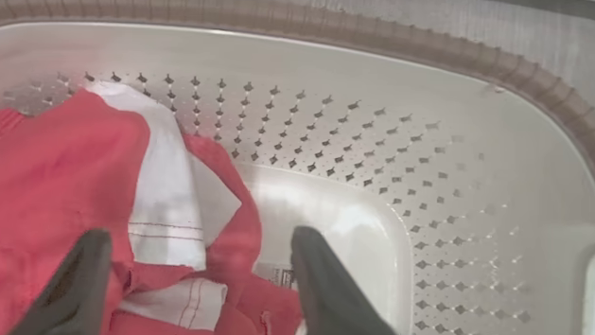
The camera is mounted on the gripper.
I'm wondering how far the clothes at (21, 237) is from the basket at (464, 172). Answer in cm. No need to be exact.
Roughly 20 cm
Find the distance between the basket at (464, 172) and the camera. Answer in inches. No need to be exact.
Roughly 9 in
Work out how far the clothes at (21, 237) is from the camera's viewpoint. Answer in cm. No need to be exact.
Roughly 18 cm
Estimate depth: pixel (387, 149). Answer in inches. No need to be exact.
Roughly 10 in
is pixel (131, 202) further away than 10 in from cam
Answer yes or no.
No
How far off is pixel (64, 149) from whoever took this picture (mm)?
Roughly 196 mm
